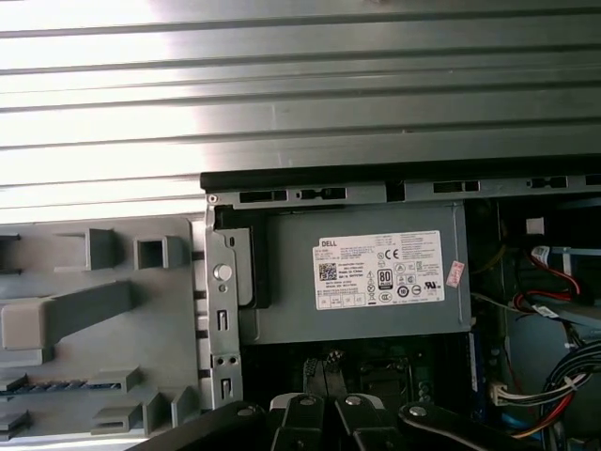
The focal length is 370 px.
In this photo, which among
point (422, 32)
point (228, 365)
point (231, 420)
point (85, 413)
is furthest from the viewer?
point (422, 32)

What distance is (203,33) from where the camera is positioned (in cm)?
38.5

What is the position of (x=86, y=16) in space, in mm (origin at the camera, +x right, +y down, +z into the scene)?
(-221, -223, 384)

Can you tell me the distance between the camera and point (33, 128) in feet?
1.25

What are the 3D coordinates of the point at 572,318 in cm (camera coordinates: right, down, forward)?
(20.7, 6.6, 27.8)

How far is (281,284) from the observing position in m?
0.22

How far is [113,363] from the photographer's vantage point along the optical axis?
36.7 cm

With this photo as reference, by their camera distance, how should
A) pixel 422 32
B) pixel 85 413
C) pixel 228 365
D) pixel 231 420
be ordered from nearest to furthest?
pixel 231 420
pixel 228 365
pixel 85 413
pixel 422 32

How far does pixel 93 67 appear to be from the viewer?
383 millimetres

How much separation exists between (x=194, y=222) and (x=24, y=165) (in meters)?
0.19

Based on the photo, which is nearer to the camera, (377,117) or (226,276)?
(226,276)

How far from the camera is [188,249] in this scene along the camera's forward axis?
374mm

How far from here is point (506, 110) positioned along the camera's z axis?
0.39m

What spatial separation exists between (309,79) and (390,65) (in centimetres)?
8.6

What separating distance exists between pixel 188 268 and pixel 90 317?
3.96 inches

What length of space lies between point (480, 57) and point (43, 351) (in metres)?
0.53

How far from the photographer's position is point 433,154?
0.38 m

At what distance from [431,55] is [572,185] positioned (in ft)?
0.76

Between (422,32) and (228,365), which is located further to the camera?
(422,32)

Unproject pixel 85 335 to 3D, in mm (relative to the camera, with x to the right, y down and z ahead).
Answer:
(-212, 105, 367)

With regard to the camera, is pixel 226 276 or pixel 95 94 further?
pixel 95 94

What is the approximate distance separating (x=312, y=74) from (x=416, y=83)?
10.9 centimetres

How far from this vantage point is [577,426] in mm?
372
